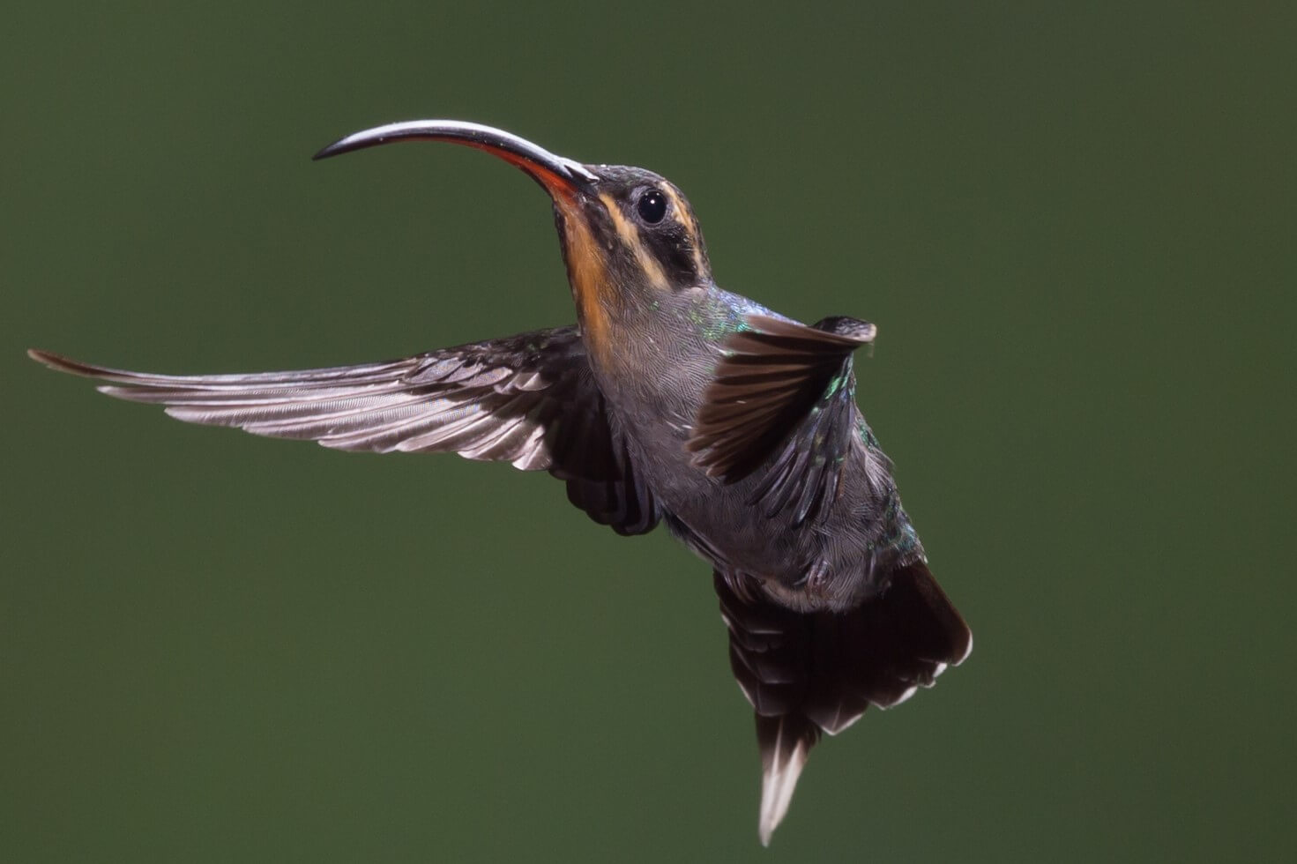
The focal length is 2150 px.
As far as I can tell, the hummingbird at x=658, y=443 is 285 mm from the camera.
The Euclidean distance from point x=719, y=497 to the hummingbird at x=658, y=443 measures 11 mm.
The distance from point x=742, y=630 to point x=856, y=637 is 17 mm.
Point x=856, y=637 lies at roughly 314 mm from the camera.
Point x=719, y=497 lies at roughly 289 mm from the camera.
The z-distance from the camera to point x=390, y=430 is 296 mm.
